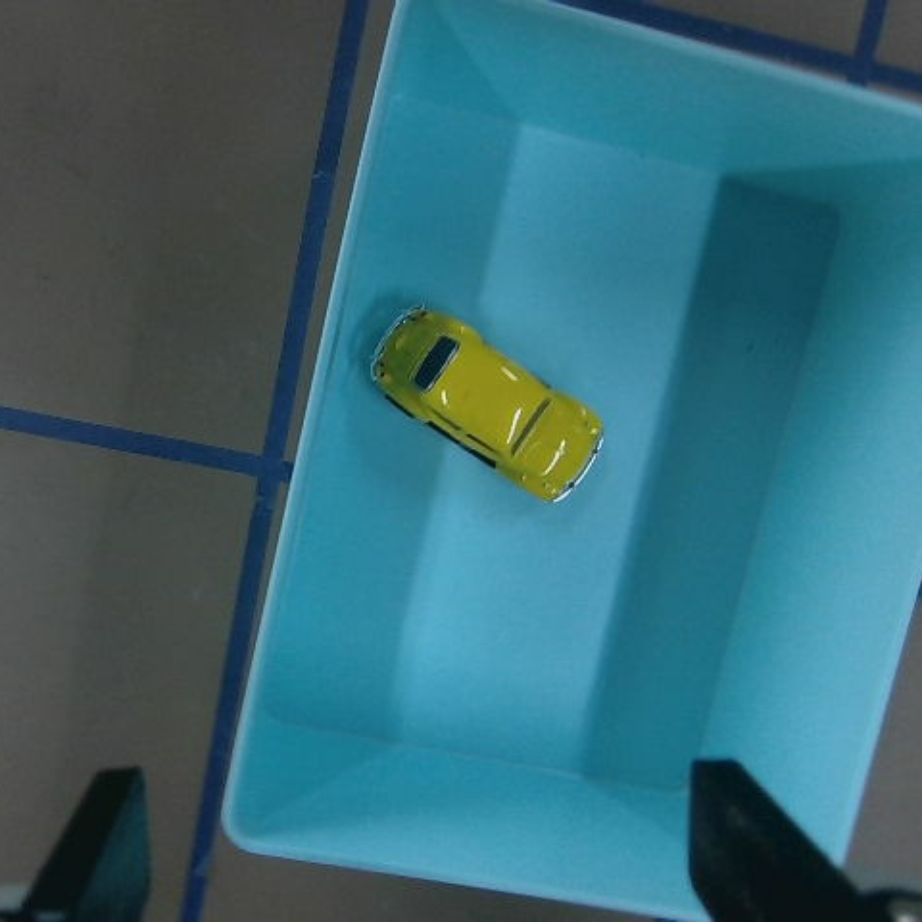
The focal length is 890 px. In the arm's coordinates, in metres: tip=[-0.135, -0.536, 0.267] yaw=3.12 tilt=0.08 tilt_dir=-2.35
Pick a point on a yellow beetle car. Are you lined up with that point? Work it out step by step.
Yellow beetle car: pixel (536, 433)
Spot straight below the gripper: (342, 555)
Offset right in the picture: about 0.083 m
Offset up in the picture: about 0.057 m
Picture right, in the arm's axes = (cos(yaw), sin(yaw)) = (cos(3.12), sin(3.12)) = (-1.000, 0.022)
Picture up, in the arm's axes = (-sin(yaw), cos(yaw)) = (-0.022, -1.000)
Move = offset right * picture right + offset up * picture up = 0.083 * (-1.000, 0.022) + 0.057 * (-0.022, -1.000) = (-0.084, -0.055) m
Goal = tip + move = (-0.135, -0.536) + (-0.084, -0.055) = (-0.219, -0.591) m
Length of the move = sqrt((-0.084)^2 + (-0.055)^2) = 0.100 m
Lined up (within 0.02 m)? 0.100 >= 0.02, so no
